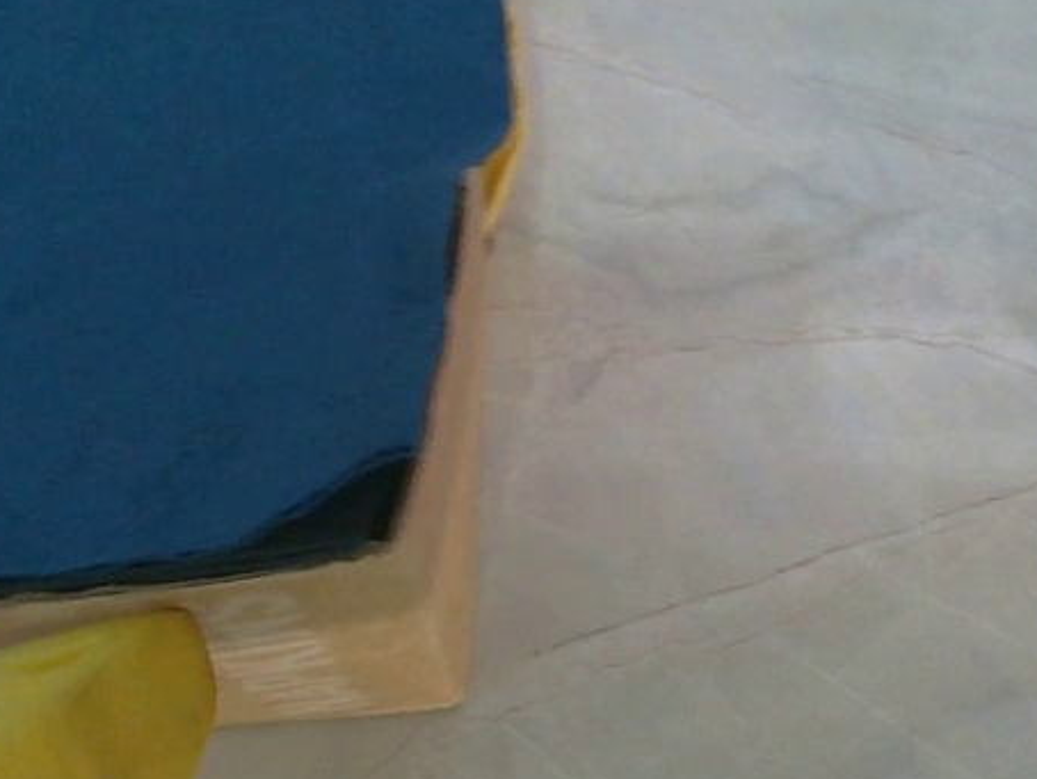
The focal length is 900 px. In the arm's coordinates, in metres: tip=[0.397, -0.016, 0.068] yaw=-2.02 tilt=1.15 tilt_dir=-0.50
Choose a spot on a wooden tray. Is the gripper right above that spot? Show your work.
Wooden tray: at (423, 547)
Spot straight below the gripper: (626, 776)
Error right in the picture ≈ -0.025 m
Error up in the picture ≈ 0.011 m
Picture right, in the arm's axes = (cos(yaw), sin(yaw)) = (cos(-2.02), sin(-2.02)) = (-0.434, -0.901)
Picture up, in the arm's axes = (-sin(yaw), cos(yaw)) = (0.901, -0.434)
Move = error right · picture right + error up · picture up = -0.025 · (-0.434, -0.901) + 0.011 · (0.901, -0.434) = (0.021, 0.018) m
Target = tip + move = (0.397, -0.016) + (0.021, 0.018) = (0.418, 0.002) m
Distance to move = √(0.021² + 0.018²) = 0.028 m
Lined up (within 0.02 m)? 0.028 ≥ 0.02, so no
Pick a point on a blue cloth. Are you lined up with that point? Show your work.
Blue cloth: at (183, 138)
Spot straight below the gripper: (626, 776)
Error right in the picture ≈ -0.075 m
Error up in the picture ≈ 0.085 m
Picture right, in the arm's axes = (cos(yaw), sin(yaw)) = (cos(-2.02), sin(-2.02)) = (-0.434, -0.901)
Picture up, in the arm's axes = (-sin(yaw), cos(yaw)) = (0.901, -0.434)
Move = error right · picture right + error up · picture up = -0.075 · (-0.434, -0.901) + 0.085 · (0.901, -0.434) = (0.109, 0.031) m
Target = tip + move = (0.397, -0.016) + (0.109, 0.031) = (0.506, 0.015) m
Distance to move = √(0.109² + 0.031²) = 0.113 m
Lined up (within 0.02 m)? 0.113 ≥ 0.02, so no
